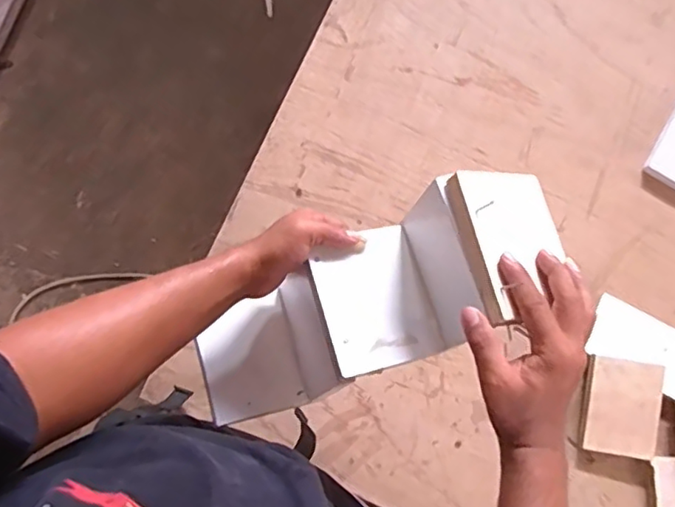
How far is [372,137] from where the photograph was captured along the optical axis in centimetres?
85.3

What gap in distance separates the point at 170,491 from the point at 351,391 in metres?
0.41

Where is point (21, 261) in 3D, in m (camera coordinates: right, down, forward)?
(-0.785, 0.019, 1.466)

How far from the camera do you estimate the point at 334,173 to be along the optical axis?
2.761ft

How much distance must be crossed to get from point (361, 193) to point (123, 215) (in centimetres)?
91.0

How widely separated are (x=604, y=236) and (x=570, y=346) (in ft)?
1.42

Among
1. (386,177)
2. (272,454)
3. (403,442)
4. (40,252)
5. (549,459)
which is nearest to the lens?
(549,459)

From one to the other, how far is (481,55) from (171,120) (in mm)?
932

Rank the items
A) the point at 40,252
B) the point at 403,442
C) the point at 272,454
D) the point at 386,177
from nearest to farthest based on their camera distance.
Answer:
the point at 272,454 < the point at 403,442 < the point at 386,177 < the point at 40,252

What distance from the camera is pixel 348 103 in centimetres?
86.4

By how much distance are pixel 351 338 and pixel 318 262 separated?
0.08 m

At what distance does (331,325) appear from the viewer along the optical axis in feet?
1.81

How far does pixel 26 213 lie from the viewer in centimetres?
147.6

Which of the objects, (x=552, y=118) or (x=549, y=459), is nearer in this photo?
(x=549, y=459)

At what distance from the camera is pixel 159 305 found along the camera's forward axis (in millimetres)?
496

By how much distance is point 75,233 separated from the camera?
1.50 meters

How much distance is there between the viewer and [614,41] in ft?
2.94

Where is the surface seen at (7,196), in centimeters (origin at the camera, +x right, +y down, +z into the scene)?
(-82.5, -14.1, 147.3)

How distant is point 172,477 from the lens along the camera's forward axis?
1.334 ft

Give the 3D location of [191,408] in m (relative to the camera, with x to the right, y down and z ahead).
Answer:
(-0.184, 0.195, 0.745)

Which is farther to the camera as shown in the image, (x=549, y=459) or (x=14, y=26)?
(x=14, y=26)

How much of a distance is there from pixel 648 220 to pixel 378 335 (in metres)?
0.51

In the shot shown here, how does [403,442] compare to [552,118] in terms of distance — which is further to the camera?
[552,118]
